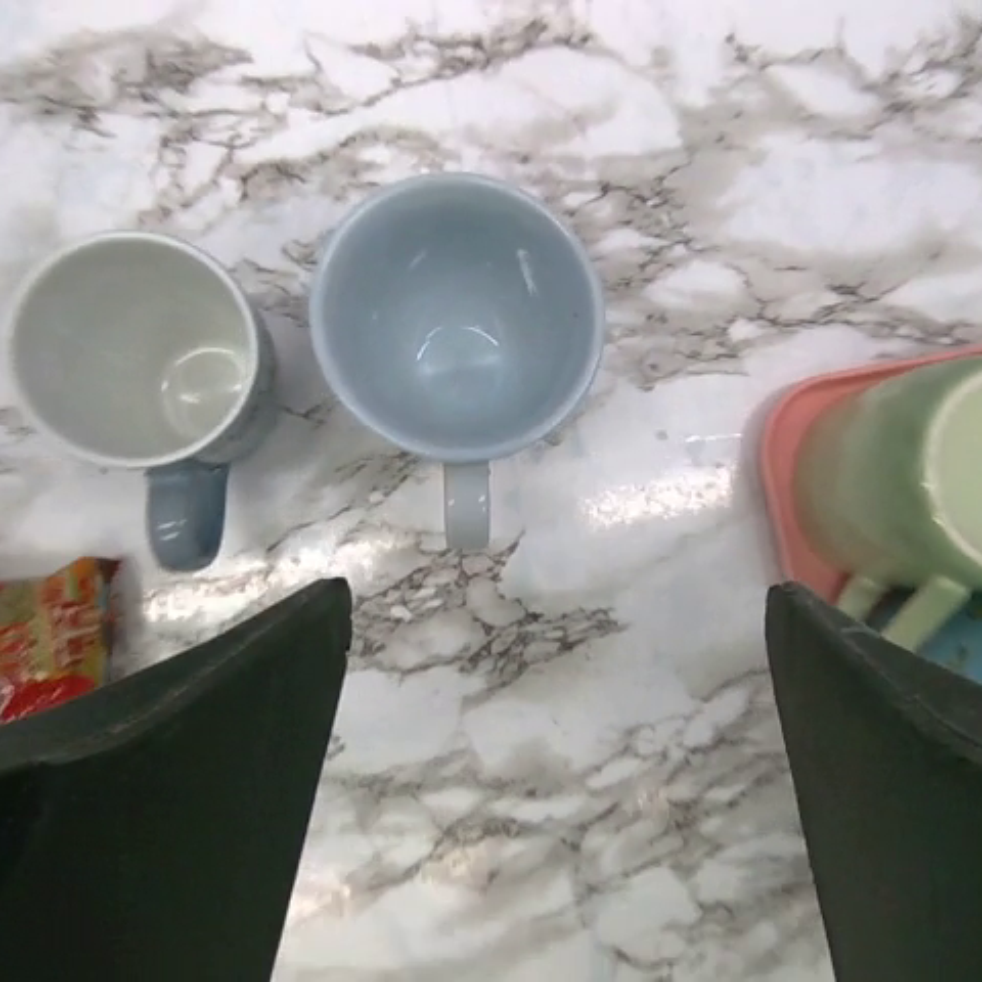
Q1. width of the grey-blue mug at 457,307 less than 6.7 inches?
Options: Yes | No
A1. Yes

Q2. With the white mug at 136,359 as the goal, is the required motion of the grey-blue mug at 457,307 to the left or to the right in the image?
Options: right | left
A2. left

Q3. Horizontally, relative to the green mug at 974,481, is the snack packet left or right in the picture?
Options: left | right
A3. left

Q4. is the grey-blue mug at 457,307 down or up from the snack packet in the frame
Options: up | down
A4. up

